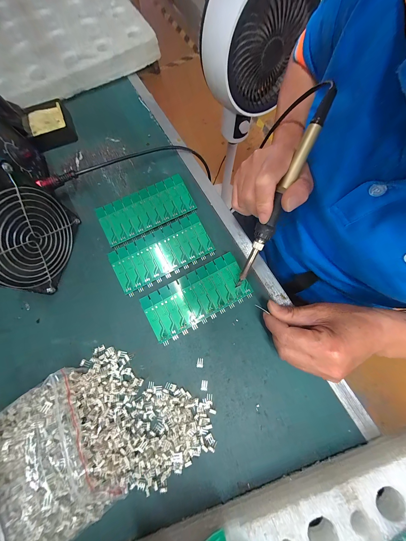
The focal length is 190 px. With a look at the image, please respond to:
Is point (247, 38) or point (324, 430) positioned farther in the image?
point (247, 38)

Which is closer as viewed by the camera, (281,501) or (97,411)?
(281,501)

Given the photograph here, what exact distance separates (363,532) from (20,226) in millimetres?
442

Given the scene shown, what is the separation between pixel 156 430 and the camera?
22.5 centimetres

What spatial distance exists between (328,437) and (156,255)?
29.9cm

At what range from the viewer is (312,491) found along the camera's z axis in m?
0.19

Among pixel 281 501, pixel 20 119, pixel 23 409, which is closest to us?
pixel 281 501

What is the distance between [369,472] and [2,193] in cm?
44.0

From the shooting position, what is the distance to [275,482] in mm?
207

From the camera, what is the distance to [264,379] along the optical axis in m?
0.24

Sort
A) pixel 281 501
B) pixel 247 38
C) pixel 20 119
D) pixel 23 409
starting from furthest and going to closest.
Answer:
pixel 247 38 > pixel 20 119 > pixel 23 409 > pixel 281 501

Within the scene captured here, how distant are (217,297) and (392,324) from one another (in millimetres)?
184

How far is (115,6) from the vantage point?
1.179 feet

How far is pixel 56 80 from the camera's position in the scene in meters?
0.32

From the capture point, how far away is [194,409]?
22.8 cm

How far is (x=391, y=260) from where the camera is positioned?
0.641 ft

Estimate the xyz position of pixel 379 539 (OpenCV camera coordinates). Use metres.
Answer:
(0.157, 0.239, 0.173)

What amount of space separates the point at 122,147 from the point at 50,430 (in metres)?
0.40

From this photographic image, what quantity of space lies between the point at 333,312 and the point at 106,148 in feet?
1.34

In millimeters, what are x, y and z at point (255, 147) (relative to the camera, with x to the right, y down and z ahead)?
(351, -822, 1303)

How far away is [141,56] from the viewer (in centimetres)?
34.8

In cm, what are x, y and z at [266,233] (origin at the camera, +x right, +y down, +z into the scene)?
(7.0, -4.1, 21.4)
